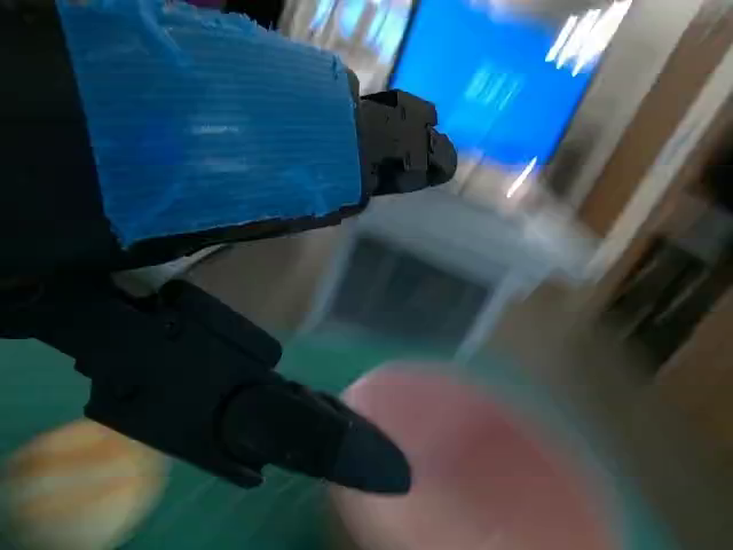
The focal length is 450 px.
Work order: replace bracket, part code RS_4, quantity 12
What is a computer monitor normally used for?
Displaying images and text
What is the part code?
RS_4
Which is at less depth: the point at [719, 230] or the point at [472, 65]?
point at [472, 65]
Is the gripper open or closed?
The gripper is open, with a gap between its fingers.
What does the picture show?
A blurry, tilted indoor view past black gripper fingers, one wrapped in blue tape, with a round pink object on a green surface and a bright blue screen behind.
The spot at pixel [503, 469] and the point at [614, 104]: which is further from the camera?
point at [614, 104]
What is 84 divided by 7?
12
